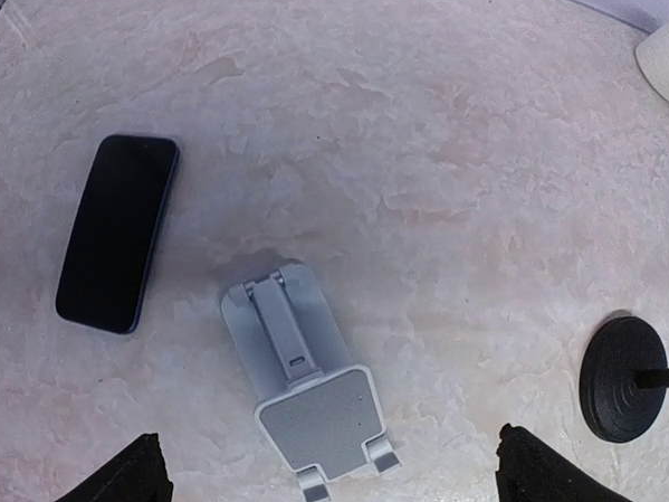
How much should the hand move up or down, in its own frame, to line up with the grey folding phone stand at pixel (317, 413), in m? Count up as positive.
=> -0.072
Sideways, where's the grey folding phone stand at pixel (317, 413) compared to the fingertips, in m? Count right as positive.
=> -0.006
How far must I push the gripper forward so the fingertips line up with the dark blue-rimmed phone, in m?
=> 0.179
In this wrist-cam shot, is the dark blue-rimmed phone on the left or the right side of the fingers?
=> left
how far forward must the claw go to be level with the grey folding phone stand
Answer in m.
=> 0.082
